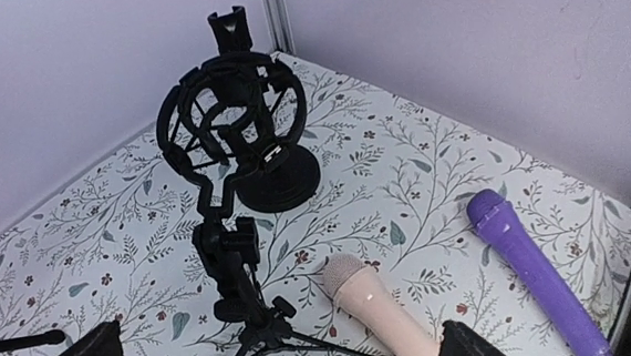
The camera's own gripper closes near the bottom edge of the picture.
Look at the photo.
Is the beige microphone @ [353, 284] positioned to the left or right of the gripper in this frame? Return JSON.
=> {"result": "right"}
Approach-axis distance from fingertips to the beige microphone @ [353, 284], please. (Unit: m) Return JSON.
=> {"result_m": 0.176}
